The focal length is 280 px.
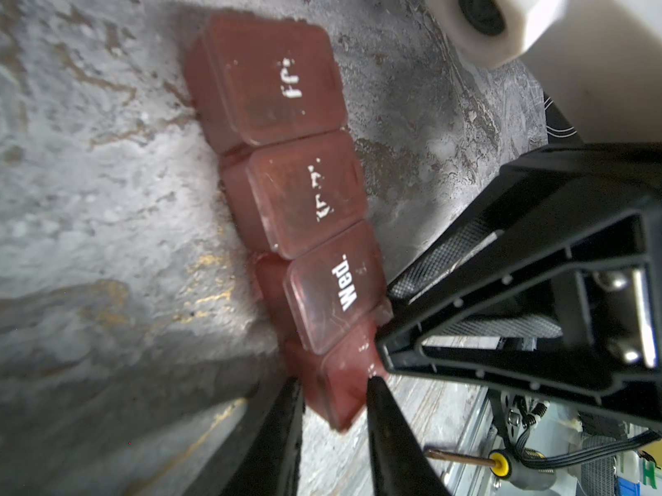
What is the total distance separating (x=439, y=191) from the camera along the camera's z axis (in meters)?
0.180

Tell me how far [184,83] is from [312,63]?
3.7 centimetres

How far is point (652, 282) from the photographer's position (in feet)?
0.218

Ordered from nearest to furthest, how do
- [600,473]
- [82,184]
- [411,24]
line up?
[82,184] < [411,24] < [600,473]

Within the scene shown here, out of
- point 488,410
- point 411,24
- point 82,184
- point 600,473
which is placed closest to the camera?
point 82,184

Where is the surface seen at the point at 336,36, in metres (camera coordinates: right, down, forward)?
(0.002, -0.085, 0.115)

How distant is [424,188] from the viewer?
168mm

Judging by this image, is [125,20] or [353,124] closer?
[125,20]

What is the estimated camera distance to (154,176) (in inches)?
2.88

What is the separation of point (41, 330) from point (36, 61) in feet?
0.175

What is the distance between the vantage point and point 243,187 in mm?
74

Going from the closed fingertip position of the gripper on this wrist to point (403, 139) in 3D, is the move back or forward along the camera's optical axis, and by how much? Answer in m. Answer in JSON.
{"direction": "forward", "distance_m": 0.054}

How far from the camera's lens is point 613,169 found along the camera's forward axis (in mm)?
78

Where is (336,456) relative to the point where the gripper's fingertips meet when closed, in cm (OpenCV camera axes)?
(0.2, 3.7, 2.6)

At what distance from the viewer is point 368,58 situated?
129 mm

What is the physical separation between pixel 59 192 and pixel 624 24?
0.446 feet

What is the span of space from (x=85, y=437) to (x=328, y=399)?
0.195 ft

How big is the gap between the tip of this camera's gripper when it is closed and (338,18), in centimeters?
14.0

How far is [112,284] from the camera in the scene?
69 millimetres

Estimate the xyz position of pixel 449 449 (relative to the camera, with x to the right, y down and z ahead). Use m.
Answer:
(0.082, 0.129, 0.196)

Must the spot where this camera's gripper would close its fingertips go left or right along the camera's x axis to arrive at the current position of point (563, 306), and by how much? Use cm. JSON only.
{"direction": "right", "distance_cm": 7.1}

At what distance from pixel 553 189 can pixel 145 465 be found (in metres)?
0.147

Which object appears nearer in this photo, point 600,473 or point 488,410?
point 488,410

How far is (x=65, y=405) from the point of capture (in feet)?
0.212

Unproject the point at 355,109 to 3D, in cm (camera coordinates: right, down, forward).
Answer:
(1.1, -6.0, 12.4)

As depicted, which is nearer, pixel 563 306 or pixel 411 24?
pixel 563 306

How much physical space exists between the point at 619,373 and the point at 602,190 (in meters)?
0.049
